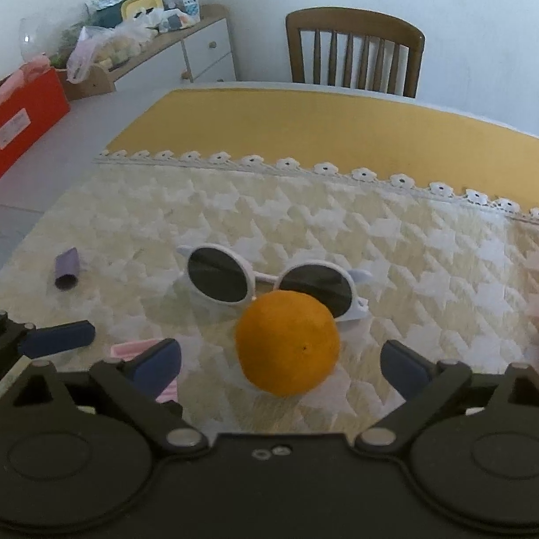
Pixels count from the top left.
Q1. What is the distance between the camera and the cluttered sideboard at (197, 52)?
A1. about 76.6 cm

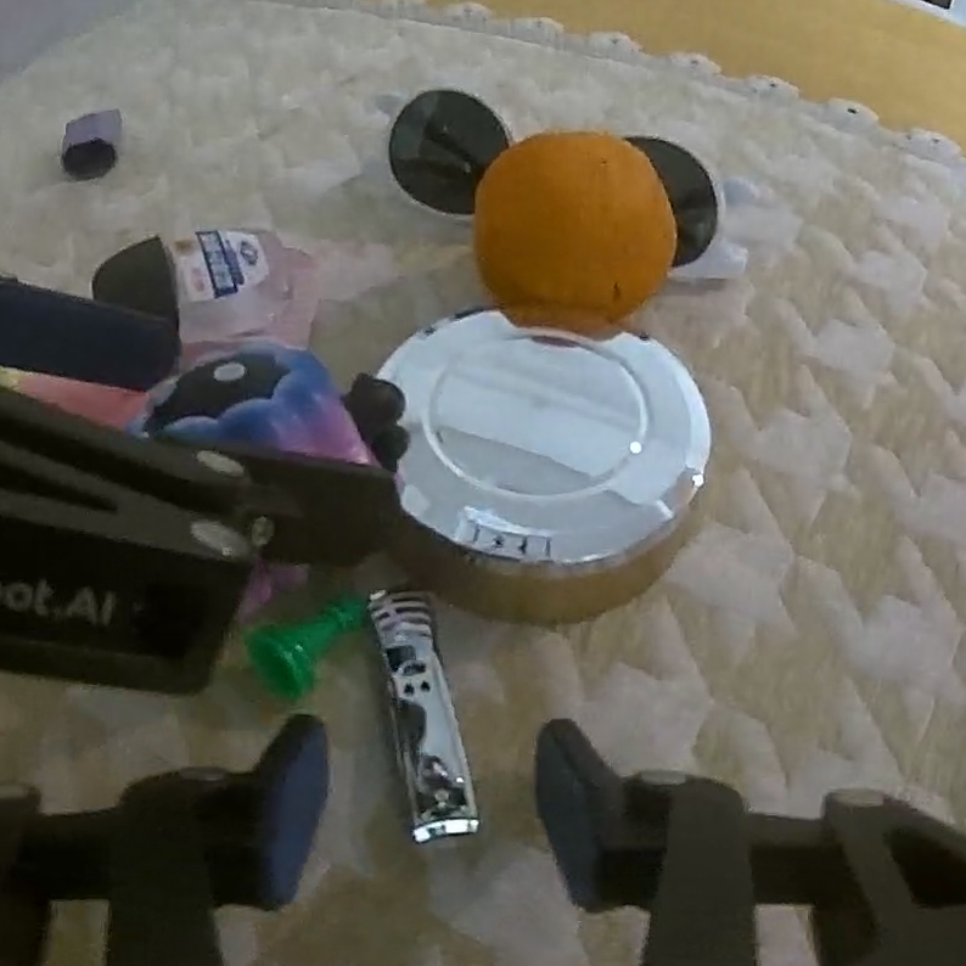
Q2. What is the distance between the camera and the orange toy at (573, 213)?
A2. about 20.4 cm

